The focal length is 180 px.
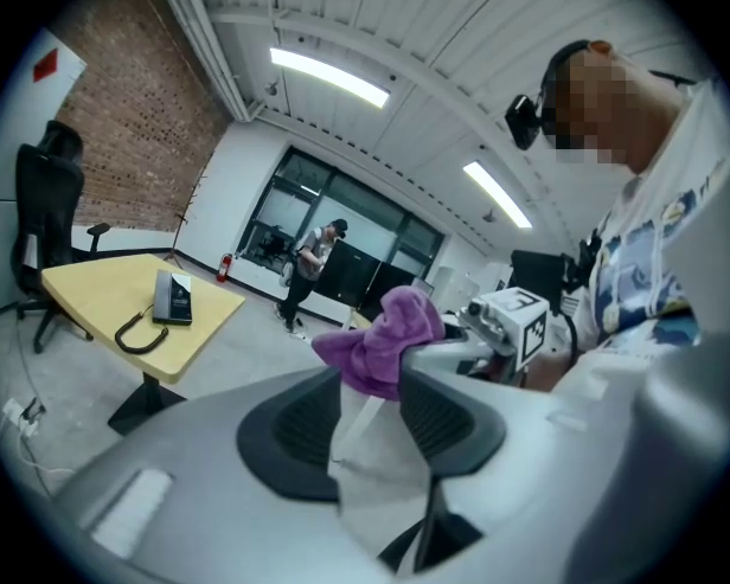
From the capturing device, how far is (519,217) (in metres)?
1.563

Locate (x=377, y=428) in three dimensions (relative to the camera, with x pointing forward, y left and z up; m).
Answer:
(1.231, -0.098, -1.081)

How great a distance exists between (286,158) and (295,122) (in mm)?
636

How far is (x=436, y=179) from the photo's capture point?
2.284 metres

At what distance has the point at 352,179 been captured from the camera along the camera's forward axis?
9.501 feet

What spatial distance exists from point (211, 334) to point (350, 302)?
105.0cm

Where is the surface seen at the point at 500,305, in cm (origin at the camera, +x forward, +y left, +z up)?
(18.7, -16.4, -1.7)

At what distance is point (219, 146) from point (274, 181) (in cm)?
115.6

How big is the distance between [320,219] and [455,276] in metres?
2.584

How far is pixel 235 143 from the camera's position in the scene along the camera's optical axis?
1962mm

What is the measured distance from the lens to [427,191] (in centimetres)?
270.7

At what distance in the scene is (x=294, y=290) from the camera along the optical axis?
208.8cm

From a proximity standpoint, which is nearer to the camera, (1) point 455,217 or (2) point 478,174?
(2) point 478,174

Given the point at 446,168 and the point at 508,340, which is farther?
the point at 446,168

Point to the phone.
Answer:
(173, 299)

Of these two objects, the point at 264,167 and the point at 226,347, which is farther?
the point at 264,167

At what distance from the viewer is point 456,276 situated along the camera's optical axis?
2975 mm

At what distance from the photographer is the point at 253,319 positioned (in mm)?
1947

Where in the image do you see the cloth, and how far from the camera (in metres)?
(383,340), 0.169 metres
